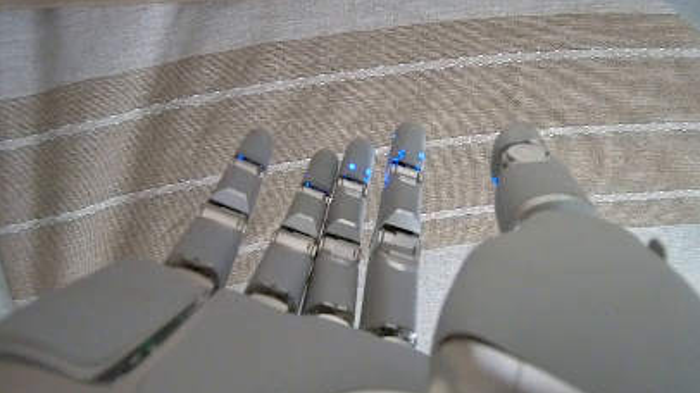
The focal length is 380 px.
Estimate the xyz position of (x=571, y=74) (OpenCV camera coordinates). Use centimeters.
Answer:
(35.0, -17.5, 59.1)

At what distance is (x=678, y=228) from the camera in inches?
25.58

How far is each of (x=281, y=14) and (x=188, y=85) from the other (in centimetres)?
16.1

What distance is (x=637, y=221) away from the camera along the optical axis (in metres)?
0.642

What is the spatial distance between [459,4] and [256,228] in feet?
1.430

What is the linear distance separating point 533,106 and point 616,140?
0.160 meters

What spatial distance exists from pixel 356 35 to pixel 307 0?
7.7 centimetres

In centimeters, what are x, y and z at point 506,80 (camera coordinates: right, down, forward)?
(24.3, -16.5, 58.9)

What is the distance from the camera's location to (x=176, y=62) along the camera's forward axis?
57.0cm

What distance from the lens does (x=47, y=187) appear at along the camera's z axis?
596 mm

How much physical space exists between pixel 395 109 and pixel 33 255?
1.925 ft

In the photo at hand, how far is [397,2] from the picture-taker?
0.563 metres

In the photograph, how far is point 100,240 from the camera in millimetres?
614

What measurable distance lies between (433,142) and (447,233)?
5.62 inches

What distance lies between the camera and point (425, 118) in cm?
59.5

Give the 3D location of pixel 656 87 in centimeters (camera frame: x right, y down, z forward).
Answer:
(50.1, -16.5, 60.2)

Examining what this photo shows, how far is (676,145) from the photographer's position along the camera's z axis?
2.040 ft

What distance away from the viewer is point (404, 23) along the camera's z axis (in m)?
0.569
